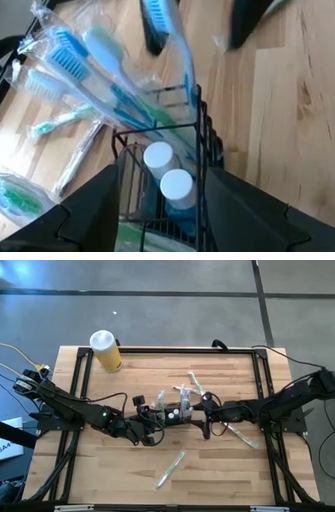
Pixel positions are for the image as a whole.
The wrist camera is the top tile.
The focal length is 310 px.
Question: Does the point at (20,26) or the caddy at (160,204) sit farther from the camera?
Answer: the point at (20,26)

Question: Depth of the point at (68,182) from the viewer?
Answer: 36.1 centimeters

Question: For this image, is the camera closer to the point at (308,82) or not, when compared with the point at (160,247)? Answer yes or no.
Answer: no

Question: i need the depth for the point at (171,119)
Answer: 23.8 centimeters

